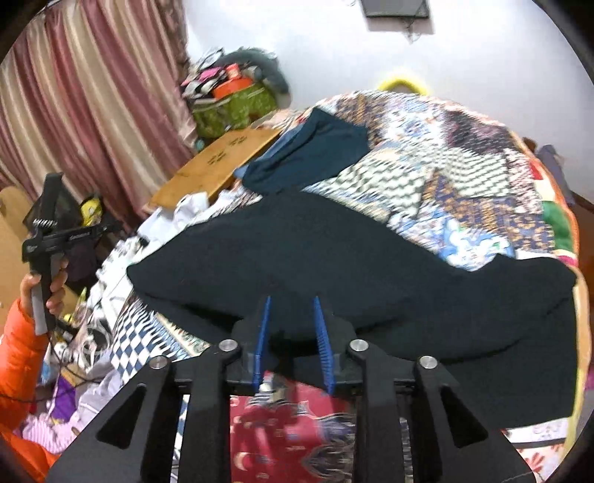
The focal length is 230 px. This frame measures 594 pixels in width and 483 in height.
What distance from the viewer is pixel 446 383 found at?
0.05 m

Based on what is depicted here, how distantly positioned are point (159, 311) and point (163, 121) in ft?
5.81

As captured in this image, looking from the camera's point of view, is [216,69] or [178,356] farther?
[216,69]

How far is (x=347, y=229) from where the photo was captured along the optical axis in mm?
252

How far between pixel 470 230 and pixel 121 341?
516mm

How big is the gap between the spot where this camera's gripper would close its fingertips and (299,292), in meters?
0.07

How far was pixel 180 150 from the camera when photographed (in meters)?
1.55

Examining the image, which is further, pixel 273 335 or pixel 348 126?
pixel 348 126

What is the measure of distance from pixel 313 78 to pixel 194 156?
1.11 meters

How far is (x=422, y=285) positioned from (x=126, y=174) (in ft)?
5.77

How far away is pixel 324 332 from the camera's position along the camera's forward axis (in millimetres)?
88

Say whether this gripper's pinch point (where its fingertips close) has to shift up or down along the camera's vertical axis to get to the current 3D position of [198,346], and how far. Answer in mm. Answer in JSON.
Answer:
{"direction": "down", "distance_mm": 46}

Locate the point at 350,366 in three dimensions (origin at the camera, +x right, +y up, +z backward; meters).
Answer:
(0.021, -0.042, -0.071)

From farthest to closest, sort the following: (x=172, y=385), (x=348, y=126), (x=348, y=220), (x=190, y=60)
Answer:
(x=190, y=60) > (x=348, y=126) > (x=348, y=220) > (x=172, y=385)

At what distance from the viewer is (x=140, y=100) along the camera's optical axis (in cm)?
117.4

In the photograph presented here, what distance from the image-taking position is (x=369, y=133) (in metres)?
0.60

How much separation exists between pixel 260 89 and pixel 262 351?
1.83m

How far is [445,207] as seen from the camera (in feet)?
1.03

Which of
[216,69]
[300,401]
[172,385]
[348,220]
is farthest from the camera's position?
[216,69]

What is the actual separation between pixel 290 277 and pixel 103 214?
4.840 feet

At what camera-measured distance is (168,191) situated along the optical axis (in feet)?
2.47

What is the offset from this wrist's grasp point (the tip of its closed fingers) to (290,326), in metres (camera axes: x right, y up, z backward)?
(-0.001, -0.024, -0.038)

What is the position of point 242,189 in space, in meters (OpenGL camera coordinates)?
(-0.118, 0.142, -0.556)

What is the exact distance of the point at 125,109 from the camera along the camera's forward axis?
110.5cm

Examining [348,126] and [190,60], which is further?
[190,60]

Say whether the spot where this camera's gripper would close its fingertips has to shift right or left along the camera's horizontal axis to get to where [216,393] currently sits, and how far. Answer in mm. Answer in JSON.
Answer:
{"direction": "left", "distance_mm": 23}

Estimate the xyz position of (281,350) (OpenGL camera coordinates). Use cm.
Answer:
(-0.6, -7.6, -15.5)
